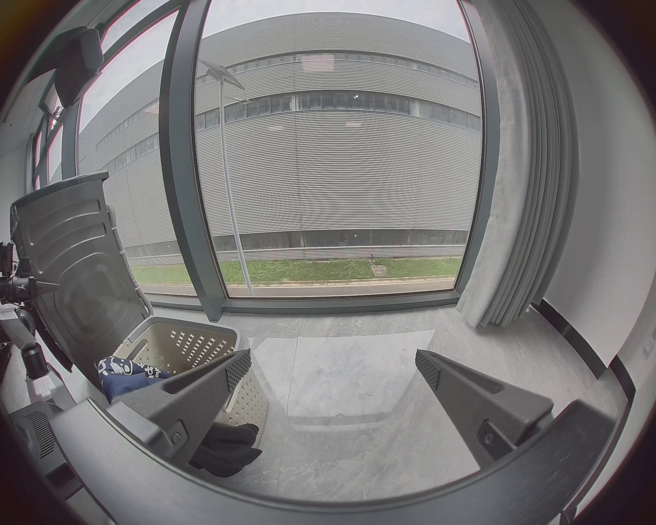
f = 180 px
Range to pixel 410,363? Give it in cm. 64.4 cm
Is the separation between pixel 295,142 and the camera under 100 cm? Yes
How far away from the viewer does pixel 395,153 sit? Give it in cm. 68.5 cm
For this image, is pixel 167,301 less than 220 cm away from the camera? Yes
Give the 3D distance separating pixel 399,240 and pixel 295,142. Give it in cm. 66.7 cm
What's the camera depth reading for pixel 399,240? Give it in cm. 86.8 cm
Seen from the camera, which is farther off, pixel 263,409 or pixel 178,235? Pixel 178,235
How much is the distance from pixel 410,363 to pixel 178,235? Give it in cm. 115.1 cm
